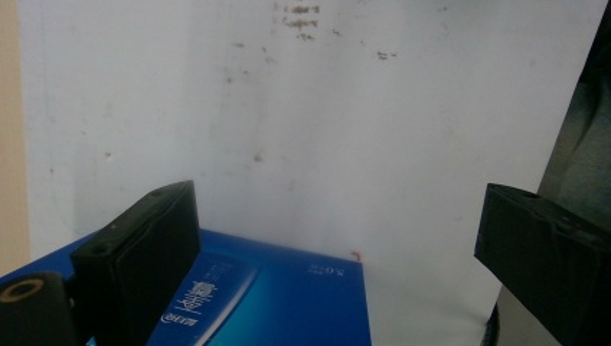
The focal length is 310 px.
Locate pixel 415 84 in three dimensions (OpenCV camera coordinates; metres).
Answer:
(0.095, -0.077, 0.270)

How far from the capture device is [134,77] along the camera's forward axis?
0.959 ft

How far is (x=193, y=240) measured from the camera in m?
0.094

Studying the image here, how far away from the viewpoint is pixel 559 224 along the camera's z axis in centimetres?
6.8

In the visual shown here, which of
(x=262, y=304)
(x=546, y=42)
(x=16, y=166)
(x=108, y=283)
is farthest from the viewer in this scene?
(x=16, y=166)

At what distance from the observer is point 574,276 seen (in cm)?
6.4

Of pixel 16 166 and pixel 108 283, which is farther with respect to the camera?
pixel 16 166

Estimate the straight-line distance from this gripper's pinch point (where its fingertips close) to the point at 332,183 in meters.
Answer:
0.184

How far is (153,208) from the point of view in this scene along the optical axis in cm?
7.9

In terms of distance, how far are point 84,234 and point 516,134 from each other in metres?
0.442

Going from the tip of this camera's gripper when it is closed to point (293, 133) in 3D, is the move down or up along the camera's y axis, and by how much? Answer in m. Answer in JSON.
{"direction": "up", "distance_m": 0.044}

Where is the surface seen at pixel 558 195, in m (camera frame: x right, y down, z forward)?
(0.313, 0.027, 0.384)

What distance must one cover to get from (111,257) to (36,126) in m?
0.351

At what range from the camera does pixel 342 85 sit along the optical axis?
0.276 meters

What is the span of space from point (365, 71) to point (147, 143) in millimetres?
218

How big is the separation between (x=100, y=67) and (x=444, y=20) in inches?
12.30

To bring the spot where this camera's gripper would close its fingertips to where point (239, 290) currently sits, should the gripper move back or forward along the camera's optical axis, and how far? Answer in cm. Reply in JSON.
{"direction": "forward", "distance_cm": 12.2}

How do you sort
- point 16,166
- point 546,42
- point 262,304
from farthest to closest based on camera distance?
point 16,166 > point 546,42 > point 262,304

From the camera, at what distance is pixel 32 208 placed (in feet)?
1.105

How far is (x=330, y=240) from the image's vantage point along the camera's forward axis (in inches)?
12.21

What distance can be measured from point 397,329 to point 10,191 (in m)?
0.442

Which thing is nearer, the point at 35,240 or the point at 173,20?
the point at 173,20

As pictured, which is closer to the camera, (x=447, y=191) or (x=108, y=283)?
(x=108, y=283)

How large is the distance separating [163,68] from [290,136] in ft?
0.436

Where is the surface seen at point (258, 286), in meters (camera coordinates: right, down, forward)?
(-0.037, 0.088, 0.245)

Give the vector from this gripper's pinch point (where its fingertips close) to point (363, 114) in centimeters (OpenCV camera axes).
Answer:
(4.2, -6.0, 16.6)

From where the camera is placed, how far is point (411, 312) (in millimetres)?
321
